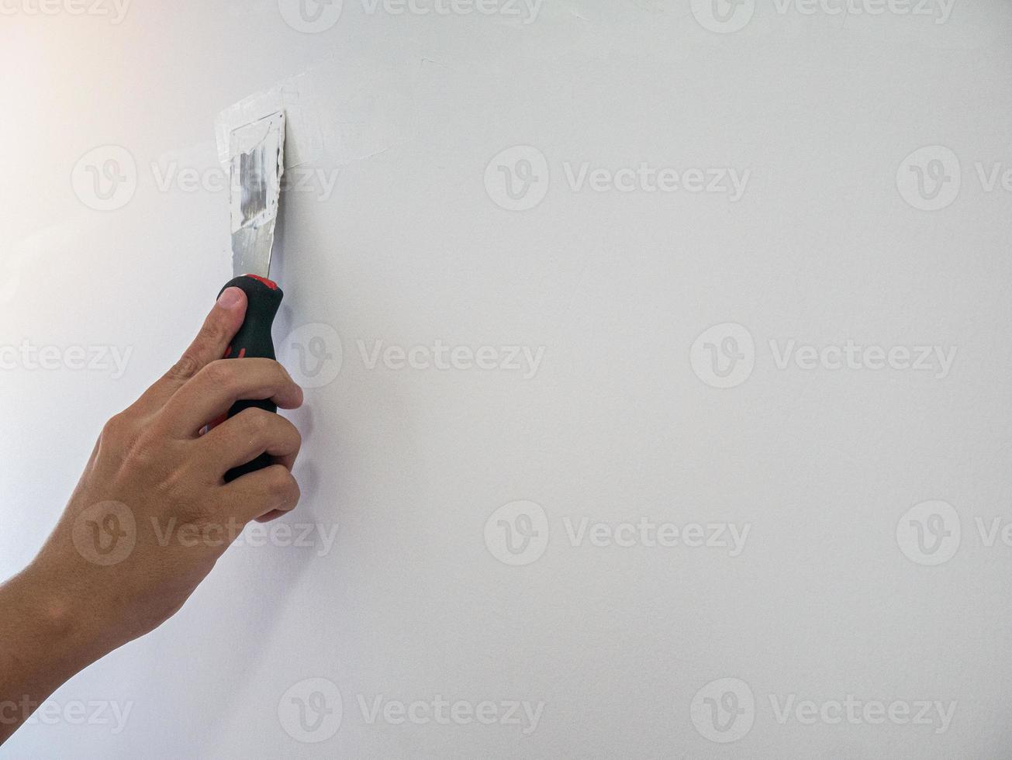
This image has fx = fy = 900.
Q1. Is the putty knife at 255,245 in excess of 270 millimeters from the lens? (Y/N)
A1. Y.

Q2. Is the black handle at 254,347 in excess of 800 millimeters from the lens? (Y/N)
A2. N.

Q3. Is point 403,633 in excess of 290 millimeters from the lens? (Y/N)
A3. Y.

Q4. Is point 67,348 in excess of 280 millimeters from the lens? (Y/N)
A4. Y.

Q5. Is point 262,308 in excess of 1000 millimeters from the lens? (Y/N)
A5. N.

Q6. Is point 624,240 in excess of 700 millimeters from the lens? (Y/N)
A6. N.

